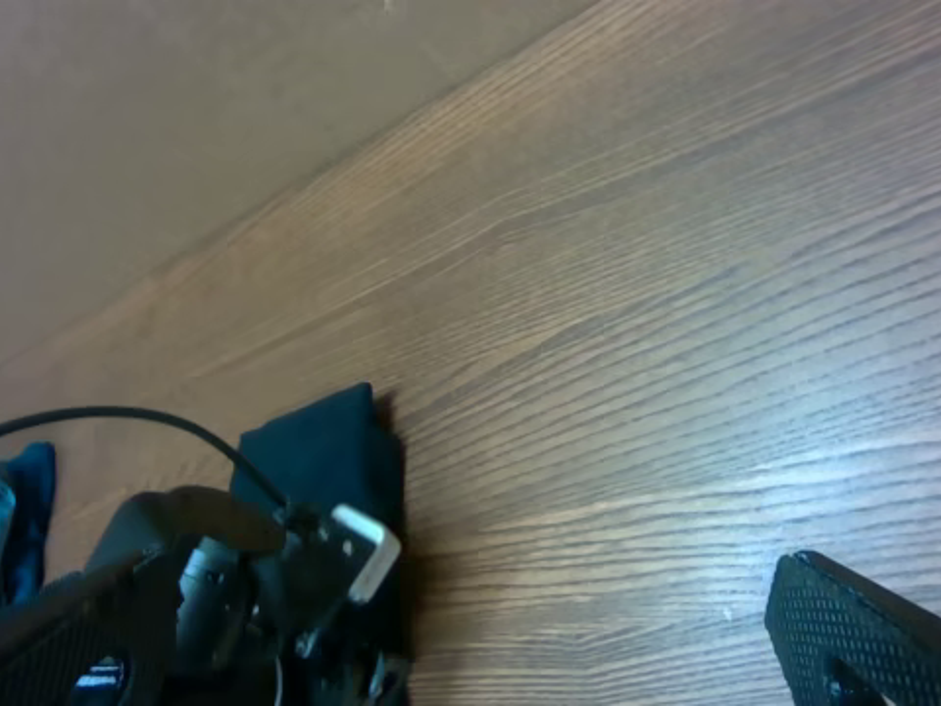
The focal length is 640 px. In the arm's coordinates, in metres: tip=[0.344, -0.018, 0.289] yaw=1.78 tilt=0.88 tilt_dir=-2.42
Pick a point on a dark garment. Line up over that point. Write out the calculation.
Dark garment: at (328, 453)
Where the gripper would land: (759, 560)
Gap right in the image ≈ -0.291 m
Gap up in the image ≈ 0.074 m
Image right, in the arm's axes = (cos(yaw), sin(yaw)) = (cos(1.78), sin(1.78)) = (-0.208, 0.978)
Image up, in the arm's axes = (-sin(yaw), cos(yaw)) = (-0.978, -0.208)
Move = gap right · image right + gap up · image up = -0.291 · (-0.208, 0.978) + 0.074 · (-0.978, -0.208) = (-0.012, -0.300) m
New position = tip + move = (0.344, -0.018) + (-0.012, -0.300) = (0.332, -0.318) m
Distance to move = √((-0.012)² + (-0.300)²) = 0.300 m
Lined up before the move (within 0.02 m)? 0.300 ≥ 0.02, so no
